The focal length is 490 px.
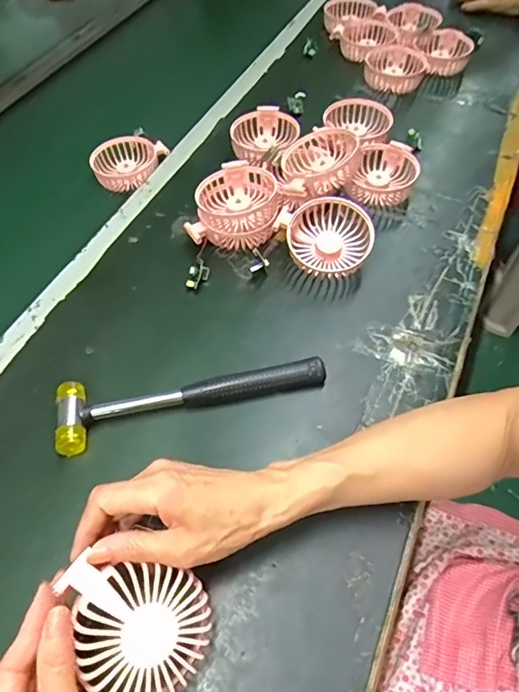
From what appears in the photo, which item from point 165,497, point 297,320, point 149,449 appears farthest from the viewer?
point 297,320

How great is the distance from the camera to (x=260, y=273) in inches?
20.89

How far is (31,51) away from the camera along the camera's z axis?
113.4 centimetres

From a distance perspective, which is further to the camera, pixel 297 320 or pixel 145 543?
pixel 297 320

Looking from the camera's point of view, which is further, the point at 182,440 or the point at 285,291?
the point at 285,291

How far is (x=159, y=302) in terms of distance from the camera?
52.0 centimetres

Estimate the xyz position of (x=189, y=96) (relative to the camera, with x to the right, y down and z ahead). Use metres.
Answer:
(-0.164, -0.585, 1.141)

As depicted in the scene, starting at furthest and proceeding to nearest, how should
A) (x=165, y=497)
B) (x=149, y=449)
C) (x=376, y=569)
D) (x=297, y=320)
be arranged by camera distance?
(x=297, y=320)
(x=149, y=449)
(x=376, y=569)
(x=165, y=497)

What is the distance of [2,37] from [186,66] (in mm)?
417

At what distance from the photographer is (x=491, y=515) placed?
0.510 meters

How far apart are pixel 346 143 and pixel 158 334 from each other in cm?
31.8

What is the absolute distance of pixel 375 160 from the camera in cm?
61.0

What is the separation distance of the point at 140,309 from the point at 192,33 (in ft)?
3.017

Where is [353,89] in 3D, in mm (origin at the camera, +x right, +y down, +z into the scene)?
(145, -394, 748)

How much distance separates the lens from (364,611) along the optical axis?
0.346 metres

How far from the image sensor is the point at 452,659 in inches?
16.89

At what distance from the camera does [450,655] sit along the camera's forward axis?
0.430 metres

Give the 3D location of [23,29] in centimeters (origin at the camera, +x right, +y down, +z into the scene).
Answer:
(-54.2, -72.9, 112.2)

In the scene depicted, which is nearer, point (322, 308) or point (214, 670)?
point (214, 670)

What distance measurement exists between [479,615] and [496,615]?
14 millimetres

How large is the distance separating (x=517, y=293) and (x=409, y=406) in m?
0.941

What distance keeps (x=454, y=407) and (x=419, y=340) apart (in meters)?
0.108

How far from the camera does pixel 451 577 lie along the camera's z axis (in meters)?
0.472
